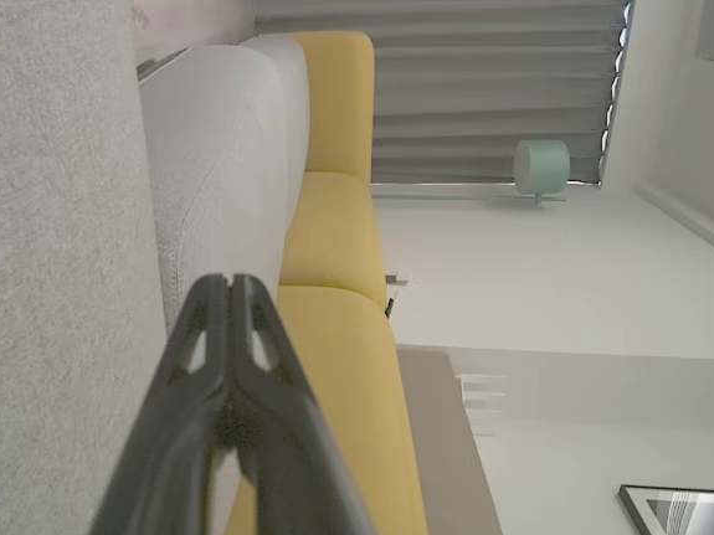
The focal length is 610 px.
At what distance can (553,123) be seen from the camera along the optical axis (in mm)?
3770

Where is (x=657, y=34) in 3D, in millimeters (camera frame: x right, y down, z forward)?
(1581, -1257, 3560)

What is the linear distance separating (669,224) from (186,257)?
10.584ft

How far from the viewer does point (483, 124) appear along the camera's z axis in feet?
12.279

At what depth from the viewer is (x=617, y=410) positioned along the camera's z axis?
86.65 inches

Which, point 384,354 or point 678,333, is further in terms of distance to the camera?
point 678,333

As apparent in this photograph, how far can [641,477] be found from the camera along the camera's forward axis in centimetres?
197.4

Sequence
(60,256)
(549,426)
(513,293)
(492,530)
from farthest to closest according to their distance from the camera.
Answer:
(513,293) > (549,426) > (492,530) > (60,256)

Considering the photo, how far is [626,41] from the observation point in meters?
3.580

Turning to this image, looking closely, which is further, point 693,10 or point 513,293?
point 693,10

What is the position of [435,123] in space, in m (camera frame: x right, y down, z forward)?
(0.445, -0.855, 3.724)

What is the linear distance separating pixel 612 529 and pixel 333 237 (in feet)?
3.707

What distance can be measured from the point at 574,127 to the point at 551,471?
7.907 feet

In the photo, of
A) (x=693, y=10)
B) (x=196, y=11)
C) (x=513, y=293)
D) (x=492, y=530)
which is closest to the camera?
(x=492, y=530)

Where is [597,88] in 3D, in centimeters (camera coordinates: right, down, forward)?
(132.7, -101.4, 371.1)

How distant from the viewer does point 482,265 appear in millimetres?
2758

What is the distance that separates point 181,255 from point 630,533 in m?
1.605

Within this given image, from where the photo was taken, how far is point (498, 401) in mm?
2119

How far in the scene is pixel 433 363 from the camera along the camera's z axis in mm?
2024

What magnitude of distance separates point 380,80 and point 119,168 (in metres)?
3.471

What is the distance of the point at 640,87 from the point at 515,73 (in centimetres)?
66.8

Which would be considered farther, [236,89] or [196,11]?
[196,11]

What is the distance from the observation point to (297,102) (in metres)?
2.152
